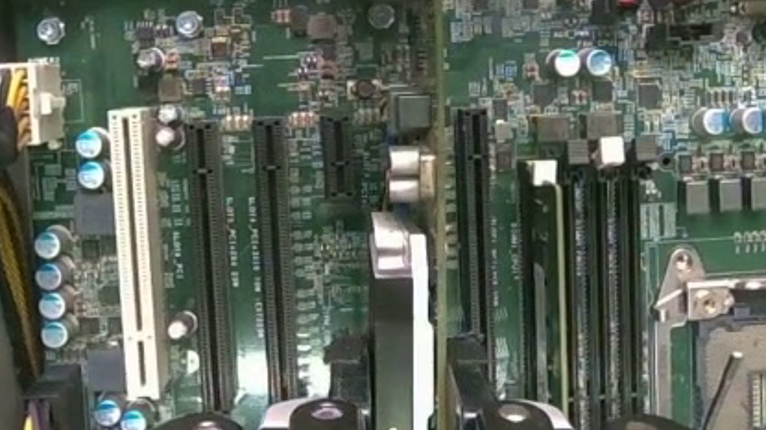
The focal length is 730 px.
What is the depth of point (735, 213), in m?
0.232
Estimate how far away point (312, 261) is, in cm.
22.7
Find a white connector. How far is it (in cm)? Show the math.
Position in the image: (45, 95)
Edge pixels: (24, 61), (32, 144)
Size in pixels = √((32 - 24)² + (144 - 61)²) = 83 px
True size ≈ 2.3 cm
Depth = focal length · true size / size in pixels = 730 · 2.3 / 83 = 20.2 cm
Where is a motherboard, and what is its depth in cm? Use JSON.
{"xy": [672, 165], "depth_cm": 23.0}
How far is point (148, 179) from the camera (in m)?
0.215
